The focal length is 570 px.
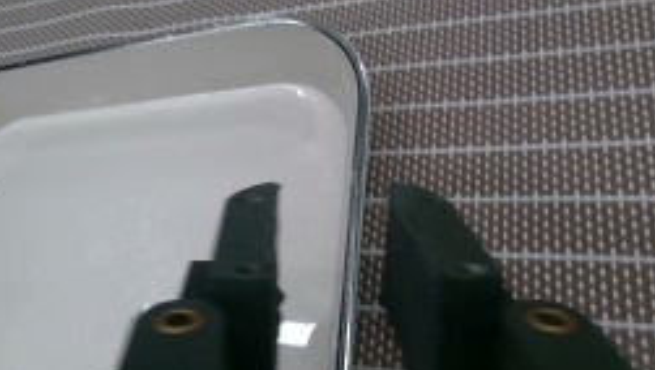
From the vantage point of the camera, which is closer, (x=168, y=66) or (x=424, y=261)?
(x=424, y=261)

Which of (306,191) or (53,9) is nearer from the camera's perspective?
(306,191)

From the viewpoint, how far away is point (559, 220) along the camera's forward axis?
118 millimetres

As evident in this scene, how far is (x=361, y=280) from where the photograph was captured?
4.93 inches

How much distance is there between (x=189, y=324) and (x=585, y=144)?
0.312 feet

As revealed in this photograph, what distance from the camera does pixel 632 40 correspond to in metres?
0.132

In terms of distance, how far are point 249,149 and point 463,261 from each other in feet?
0.286

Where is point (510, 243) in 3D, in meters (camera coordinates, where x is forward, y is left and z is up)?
(0.119, -0.037, -0.012)

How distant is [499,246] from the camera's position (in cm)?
12.0

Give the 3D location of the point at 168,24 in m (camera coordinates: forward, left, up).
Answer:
(0.188, 0.053, 0.054)

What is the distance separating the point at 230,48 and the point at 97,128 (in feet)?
0.175

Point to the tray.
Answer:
(129,183)

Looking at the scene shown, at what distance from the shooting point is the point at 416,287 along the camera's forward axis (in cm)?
8.2

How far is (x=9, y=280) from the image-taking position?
15.8cm

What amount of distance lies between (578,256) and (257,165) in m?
0.078

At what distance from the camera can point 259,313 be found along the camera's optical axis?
2.89 inches

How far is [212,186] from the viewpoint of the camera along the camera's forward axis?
0.491ft

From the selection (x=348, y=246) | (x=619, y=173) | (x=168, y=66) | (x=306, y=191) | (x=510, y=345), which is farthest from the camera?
(x=168, y=66)
